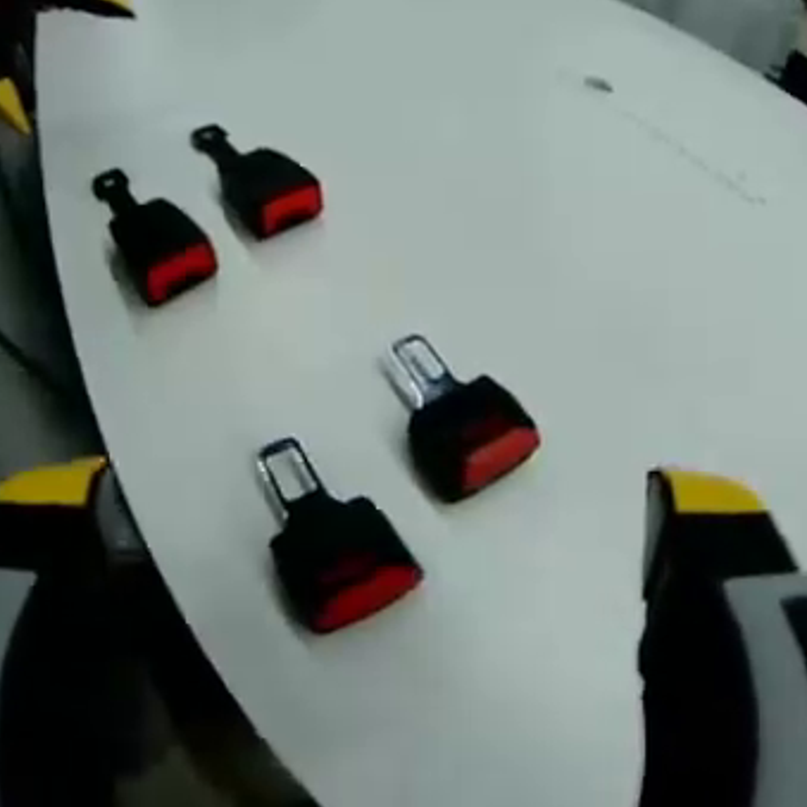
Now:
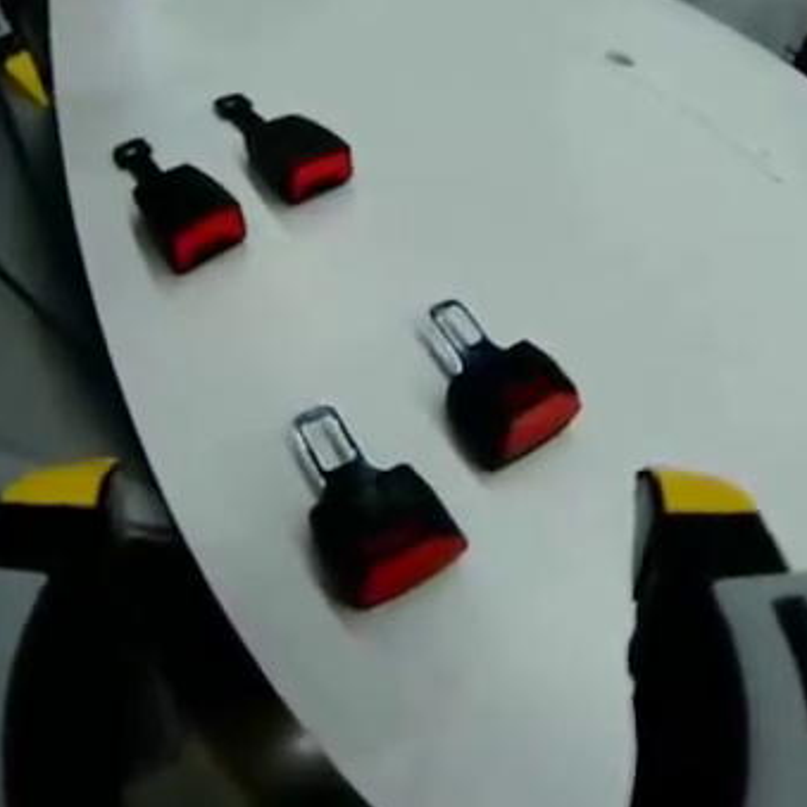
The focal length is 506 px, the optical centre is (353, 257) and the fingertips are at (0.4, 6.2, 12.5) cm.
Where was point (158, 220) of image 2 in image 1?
[132, 253]
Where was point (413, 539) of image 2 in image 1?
[370, 568]
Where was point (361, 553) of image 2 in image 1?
[320, 581]
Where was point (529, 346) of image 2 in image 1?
[489, 381]
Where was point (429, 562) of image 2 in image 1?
[387, 591]
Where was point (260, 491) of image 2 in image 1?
[227, 519]
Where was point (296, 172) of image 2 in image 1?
[266, 206]
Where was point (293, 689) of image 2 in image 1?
[257, 708]
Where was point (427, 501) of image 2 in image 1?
[384, 532]
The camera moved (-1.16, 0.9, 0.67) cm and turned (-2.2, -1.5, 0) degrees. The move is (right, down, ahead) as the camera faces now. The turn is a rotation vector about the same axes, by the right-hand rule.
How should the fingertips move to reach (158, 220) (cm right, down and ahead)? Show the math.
In image 1: (132, 253)
Lens distortion: too large to triangulate
Estimated depth ≈ 26.8 cm
Right of the camera ≈ -10.9 cm
Down from the camera ≈ -2.1 cm
Offset = (right, down, depth) - fingertips = (-10.9, -2.1, 26.8) - (0.4, 6.2, 12.5) = (-11.3, -8.3, 14.3) cm
Is that point where the fingertips would close? no
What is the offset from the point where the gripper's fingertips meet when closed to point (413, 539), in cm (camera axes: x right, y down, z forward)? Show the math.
In image 1: (370, 568)
Lens distortion: too large to triangulate
Estimated depth ≈ 16.5 cm
Right of the camera ≈ 2.2 cm
Down from the camera ≈ 10.4 cm
Offset = (right, down, depth) - fingertips = (2.2, 10.4, 16.5) - (0.4, 6.2, 12.5) = (1.8, 4.2, 4.0) cm
Is that point where the fingertips would close? no
